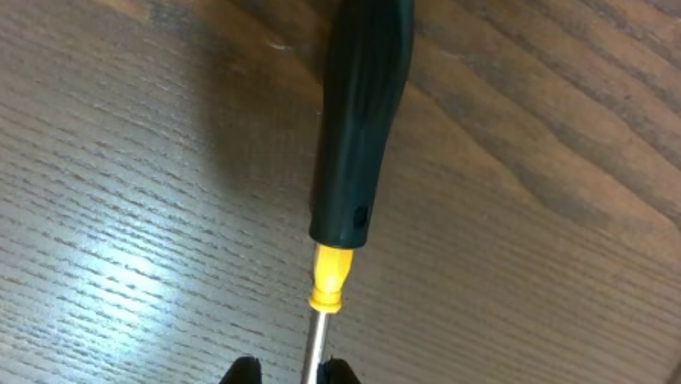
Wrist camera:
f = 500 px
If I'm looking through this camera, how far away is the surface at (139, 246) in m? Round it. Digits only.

0.15

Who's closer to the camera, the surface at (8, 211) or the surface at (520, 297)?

surface at (8, 211)

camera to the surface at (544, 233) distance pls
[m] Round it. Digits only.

0.18

